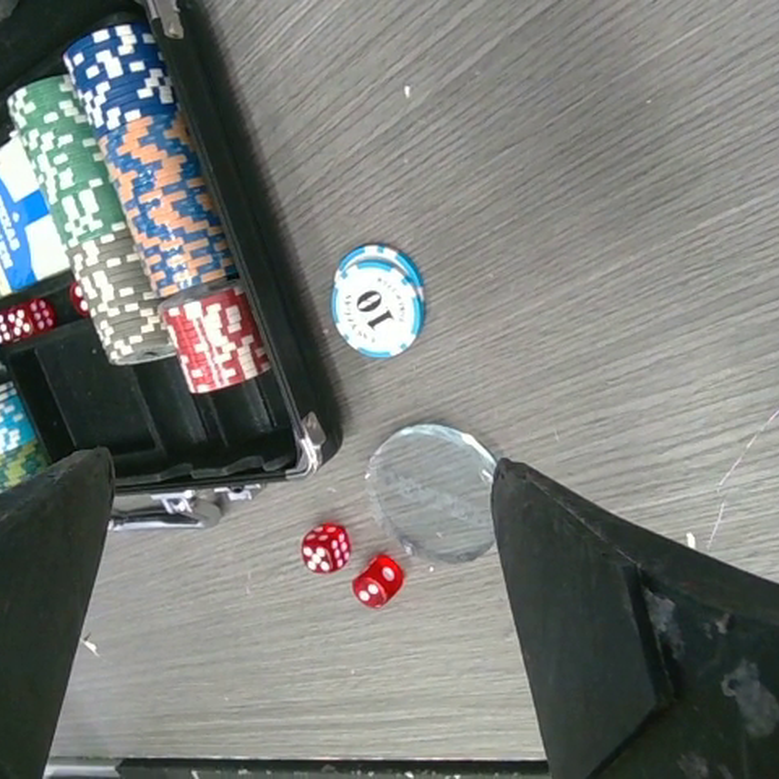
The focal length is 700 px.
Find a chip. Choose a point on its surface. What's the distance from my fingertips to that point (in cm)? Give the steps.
Where the fingertips would meet: pixel (296, 471), depth ≈ 14.9 cm
Chip: pixel (375, 299), depth ≈ 28.3 cm
Ahead = object depth - fingertip depth = 28.3 - 14.9 = 13.4 cm
Right of the fingertips ≈ 2.9 cm
Down from the fingertips ≈ -5.4 cm
Straight-line distance = √(ahead² + right² + down²) = √(13.4² + 2.9² + (-5.4)²) = 14.7 cm
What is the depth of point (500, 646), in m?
0.320
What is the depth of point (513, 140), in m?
0.240
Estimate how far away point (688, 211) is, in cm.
22.0
